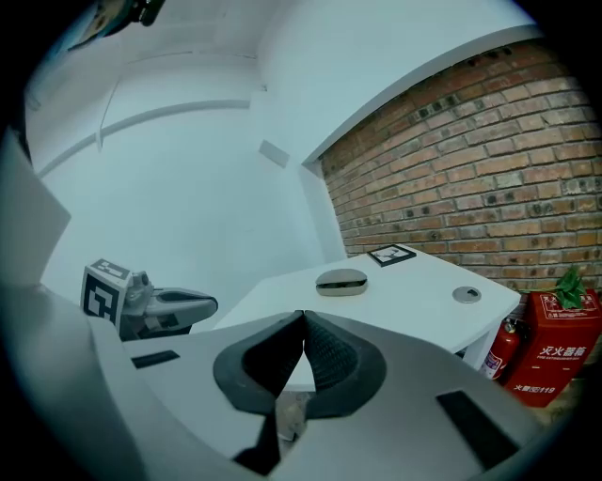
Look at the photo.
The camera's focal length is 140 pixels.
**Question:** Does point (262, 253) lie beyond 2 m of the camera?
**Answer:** nope

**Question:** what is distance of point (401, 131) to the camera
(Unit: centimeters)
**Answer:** 48 cm

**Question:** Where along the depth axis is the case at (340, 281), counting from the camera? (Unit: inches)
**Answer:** 15 in

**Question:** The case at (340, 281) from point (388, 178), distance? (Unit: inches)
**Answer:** 23 in

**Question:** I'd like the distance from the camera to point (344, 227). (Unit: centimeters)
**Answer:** 98 cm

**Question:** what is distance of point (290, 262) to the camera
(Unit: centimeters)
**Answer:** 97 cm

